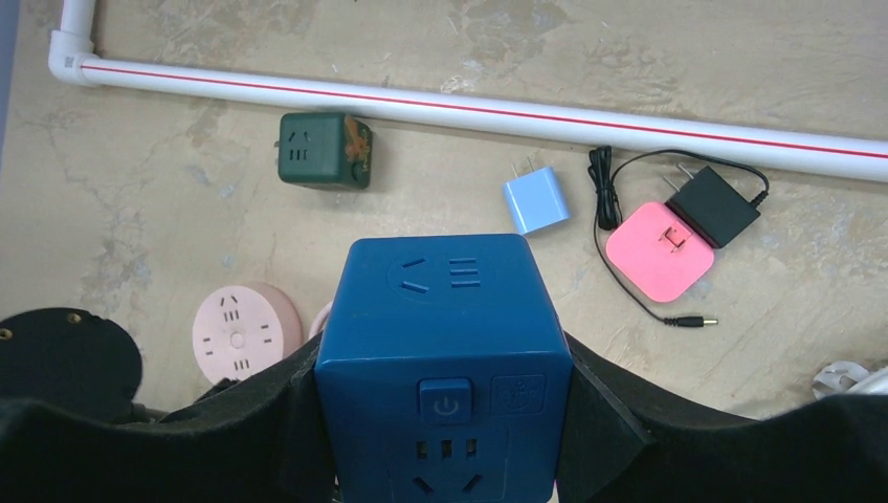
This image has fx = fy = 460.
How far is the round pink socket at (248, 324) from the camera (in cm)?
44.3
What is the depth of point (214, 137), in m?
0.450
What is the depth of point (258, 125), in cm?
43.6
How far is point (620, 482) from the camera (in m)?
0.078
